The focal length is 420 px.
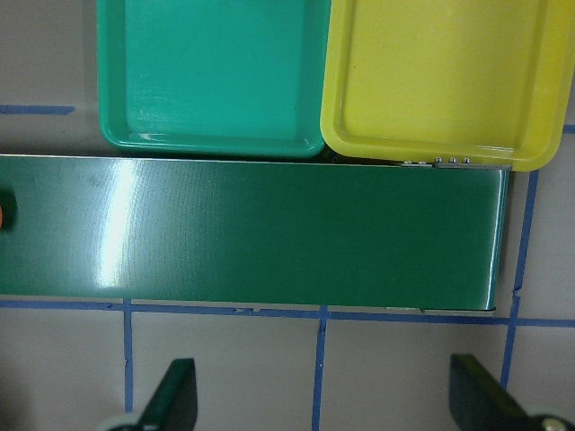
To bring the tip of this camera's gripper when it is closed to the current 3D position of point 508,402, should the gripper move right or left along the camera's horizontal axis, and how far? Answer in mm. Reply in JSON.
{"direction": "right", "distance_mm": 47}

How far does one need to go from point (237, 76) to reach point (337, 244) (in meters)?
0.219

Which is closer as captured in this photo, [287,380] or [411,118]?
[411,118]

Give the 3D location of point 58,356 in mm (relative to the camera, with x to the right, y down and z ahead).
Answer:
(-295, 181, 533)

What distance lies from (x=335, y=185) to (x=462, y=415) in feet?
0.998

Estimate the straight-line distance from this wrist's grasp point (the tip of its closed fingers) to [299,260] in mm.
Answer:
276

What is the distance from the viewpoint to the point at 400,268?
1.431ft

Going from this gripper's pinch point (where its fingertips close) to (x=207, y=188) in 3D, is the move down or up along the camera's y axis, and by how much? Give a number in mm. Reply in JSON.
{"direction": "up", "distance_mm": 86}

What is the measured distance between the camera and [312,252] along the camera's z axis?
0.435 meters

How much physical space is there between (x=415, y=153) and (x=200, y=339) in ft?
1.124

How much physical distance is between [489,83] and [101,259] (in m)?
0.467

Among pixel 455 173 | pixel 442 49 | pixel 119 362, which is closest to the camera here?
pixel 455 173

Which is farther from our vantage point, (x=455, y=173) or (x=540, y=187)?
(x=540, y=187)

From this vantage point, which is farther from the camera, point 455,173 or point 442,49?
point 442,49

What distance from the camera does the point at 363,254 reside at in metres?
0.434

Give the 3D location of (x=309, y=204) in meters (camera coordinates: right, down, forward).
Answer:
(0.021, -0.012, 0.427)

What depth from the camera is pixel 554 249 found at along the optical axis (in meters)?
0.505

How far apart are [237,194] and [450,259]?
23.0cm

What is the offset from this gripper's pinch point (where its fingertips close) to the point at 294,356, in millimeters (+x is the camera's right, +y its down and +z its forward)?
(-6, 120, 369)

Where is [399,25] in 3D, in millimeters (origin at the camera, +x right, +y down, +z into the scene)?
(121, -210, 460)

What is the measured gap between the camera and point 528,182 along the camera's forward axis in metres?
0.491

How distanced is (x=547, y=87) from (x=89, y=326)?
0.608m

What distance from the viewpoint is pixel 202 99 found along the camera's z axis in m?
0.475

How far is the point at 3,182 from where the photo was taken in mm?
428

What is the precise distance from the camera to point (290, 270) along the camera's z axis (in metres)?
0.438

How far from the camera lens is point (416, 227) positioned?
1.408ft

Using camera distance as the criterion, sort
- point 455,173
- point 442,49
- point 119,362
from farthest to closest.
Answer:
1. point 119,362
2. point 442,49
3. point 455,173
